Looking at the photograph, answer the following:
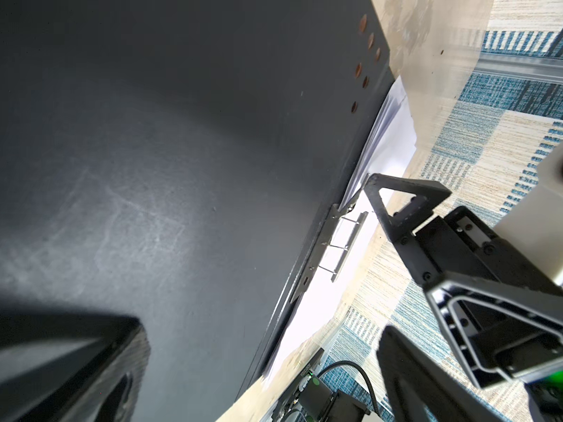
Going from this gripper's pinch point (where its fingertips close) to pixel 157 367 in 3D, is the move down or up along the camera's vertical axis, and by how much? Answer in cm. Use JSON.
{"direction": "down", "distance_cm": 2.3}

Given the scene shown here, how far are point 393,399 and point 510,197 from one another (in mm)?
722

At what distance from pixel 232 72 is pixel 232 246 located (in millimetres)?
72

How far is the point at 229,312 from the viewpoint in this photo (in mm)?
144

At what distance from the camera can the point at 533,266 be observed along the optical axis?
16.2cm

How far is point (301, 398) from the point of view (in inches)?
19.62

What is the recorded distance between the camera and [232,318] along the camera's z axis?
5.95 inches

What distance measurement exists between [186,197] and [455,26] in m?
0.353

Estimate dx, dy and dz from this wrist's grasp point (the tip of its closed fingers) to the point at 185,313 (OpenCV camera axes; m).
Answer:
(-0.040, -0.003, 0.016)

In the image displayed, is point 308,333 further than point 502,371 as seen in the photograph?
Yes

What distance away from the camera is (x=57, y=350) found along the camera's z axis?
7.0 centimetres

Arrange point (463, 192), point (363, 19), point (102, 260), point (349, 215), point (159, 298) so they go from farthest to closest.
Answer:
point (463, 192) > point (349, 215) > point (363, 19) > point (159, 298) > point (102, 260)

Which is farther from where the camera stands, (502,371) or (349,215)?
(349,215)

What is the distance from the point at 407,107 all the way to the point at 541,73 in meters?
0.570

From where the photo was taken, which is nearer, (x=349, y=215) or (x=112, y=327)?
(x=112, y=327)

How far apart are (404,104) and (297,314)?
23.1 cm

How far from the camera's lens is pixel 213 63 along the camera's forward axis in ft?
0.226

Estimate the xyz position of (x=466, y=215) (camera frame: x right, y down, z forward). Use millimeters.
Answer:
(166, 3, 224)

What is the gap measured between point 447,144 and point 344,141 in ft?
2.102

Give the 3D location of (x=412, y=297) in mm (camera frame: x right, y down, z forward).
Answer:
(367, 227, 696)

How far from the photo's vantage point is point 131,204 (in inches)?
2.70

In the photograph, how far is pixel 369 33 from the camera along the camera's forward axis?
0.132 metres

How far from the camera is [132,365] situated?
8.4 cm

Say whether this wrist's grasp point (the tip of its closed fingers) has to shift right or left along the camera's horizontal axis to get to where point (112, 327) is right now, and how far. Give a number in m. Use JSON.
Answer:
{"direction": "left", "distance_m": 0.054}

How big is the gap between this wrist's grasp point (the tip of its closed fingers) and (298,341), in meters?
0.283

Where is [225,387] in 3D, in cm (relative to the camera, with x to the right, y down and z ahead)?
(-4.6, 13.4, 19.4)

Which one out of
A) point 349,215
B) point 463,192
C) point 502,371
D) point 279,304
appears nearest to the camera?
point 502,371
